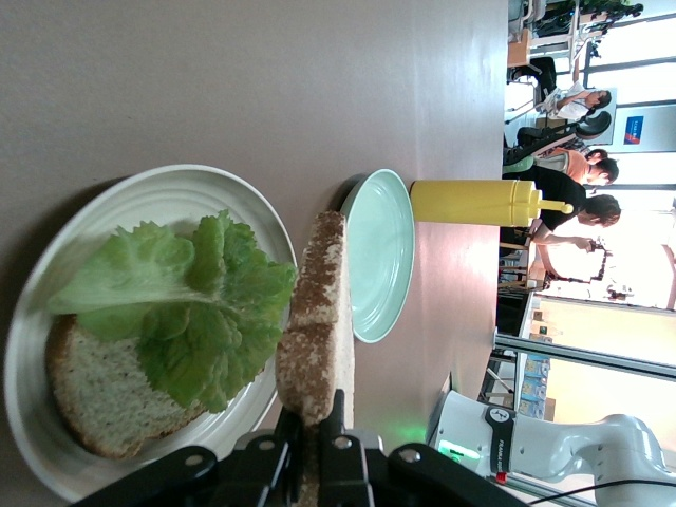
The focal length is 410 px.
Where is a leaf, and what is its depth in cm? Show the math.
Position in the image: (202, 306)
Edge pixels: (108, 237), (269, 358)
Size in the image = √((269 - 108)² + (358 - 237)²) = 201 px
Actual size ≈ 10.5 cm
Distance from the camera = focal length · actual size / size in the image = 410 · 10.5 / 201 = 21.4 cm
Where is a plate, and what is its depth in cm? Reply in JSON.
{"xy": [63, 233], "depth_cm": 18.7}
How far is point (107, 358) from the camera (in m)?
0.212
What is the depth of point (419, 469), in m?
0.103
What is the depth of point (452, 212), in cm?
60.5
